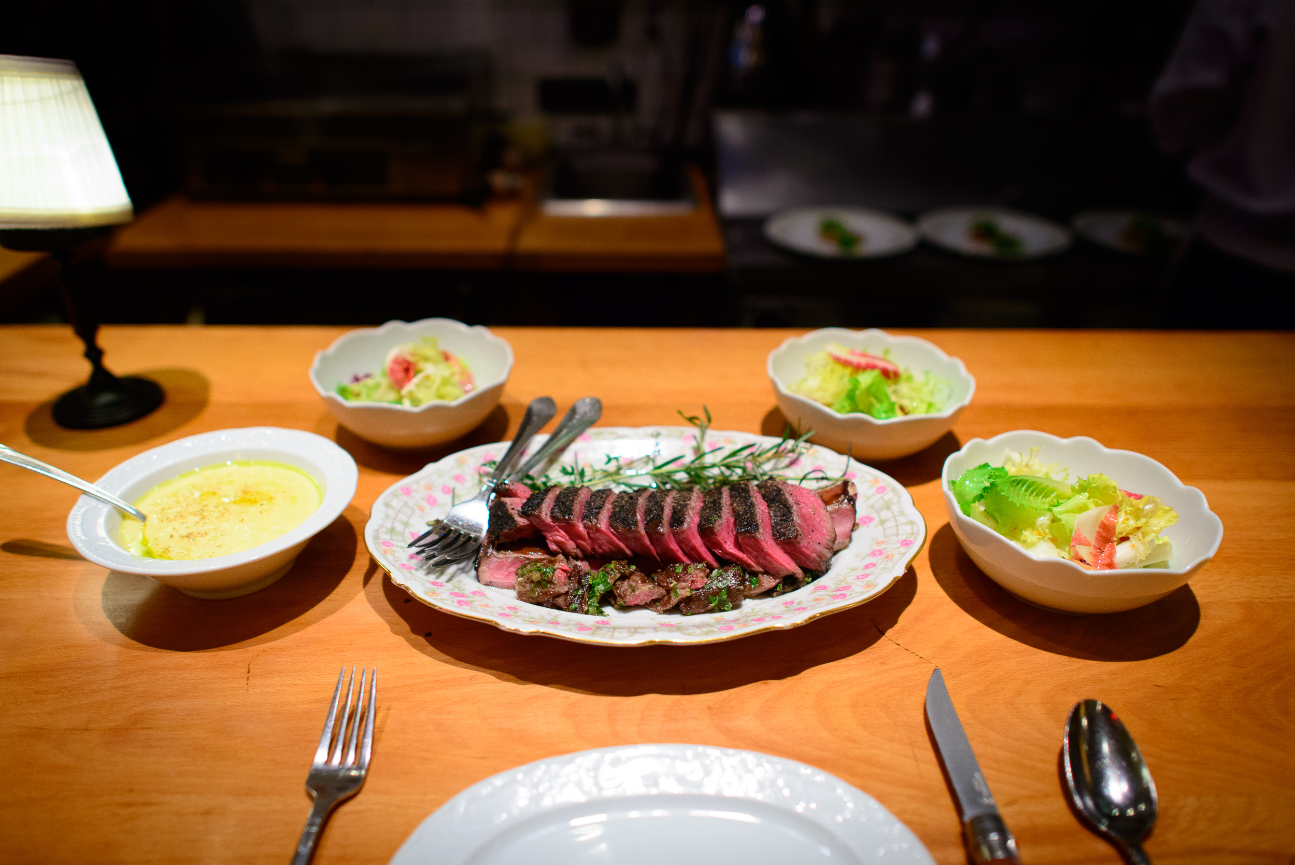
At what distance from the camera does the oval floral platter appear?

Approximately 51.3 centimetres.

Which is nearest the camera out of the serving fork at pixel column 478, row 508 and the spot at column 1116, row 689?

The spot at column 1116, row 689.

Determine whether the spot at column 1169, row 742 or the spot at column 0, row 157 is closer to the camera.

The spot at column 1169, row 742.

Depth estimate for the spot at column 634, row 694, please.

Approximately 49.7 centimetres.

